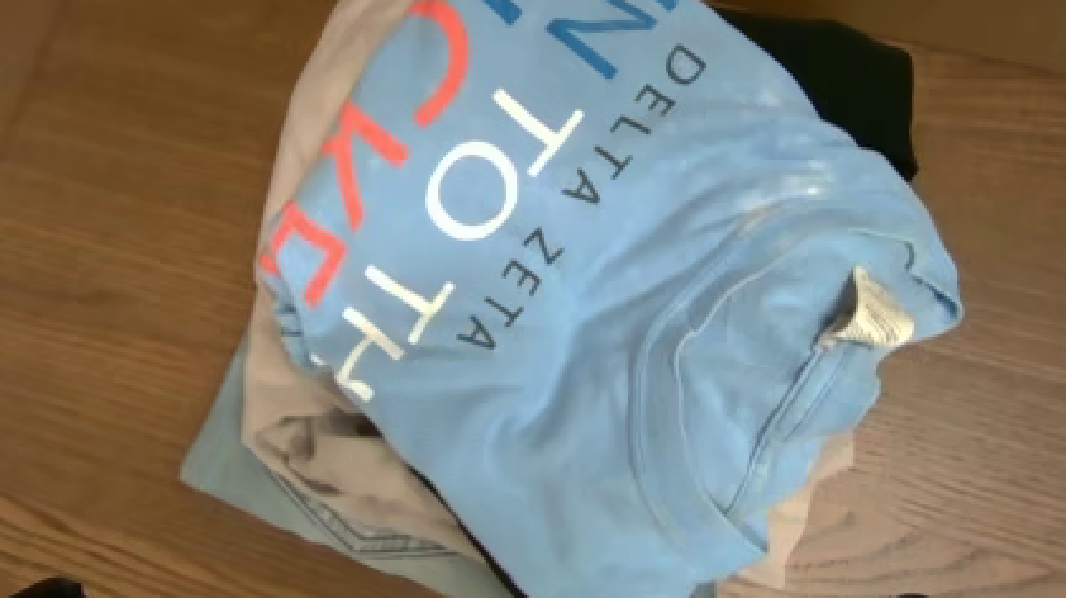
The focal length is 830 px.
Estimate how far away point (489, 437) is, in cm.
31.9
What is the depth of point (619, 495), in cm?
30.5
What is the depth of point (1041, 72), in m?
0.436
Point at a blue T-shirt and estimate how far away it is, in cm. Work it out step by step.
Position in the image: (603, 267)
Edges: (358, 85), (812, 461)
Size in pixels = √((812 - 358)² + (461 - 85)²) = 589 px
Actual size ≈ 21.9 cm
Distance = focal length · actual size / size in pixels = 830 · 21.9 / 589 = 30.9 cm
